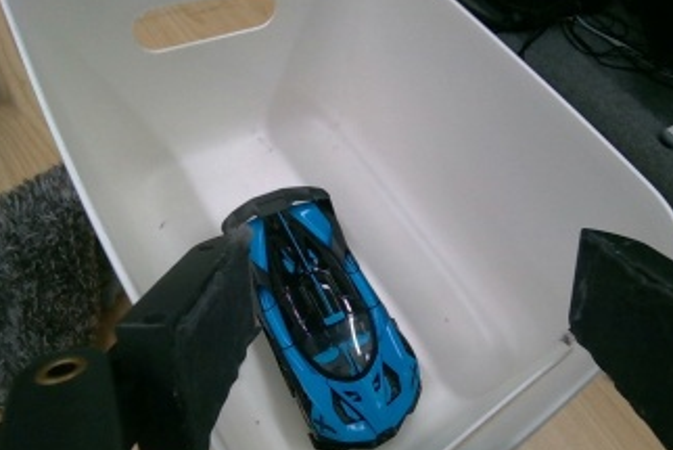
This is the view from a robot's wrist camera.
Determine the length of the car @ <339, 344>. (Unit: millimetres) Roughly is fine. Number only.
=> 147
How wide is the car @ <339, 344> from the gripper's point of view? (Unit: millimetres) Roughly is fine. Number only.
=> 60
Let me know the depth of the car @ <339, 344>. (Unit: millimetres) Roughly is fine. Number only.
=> 226
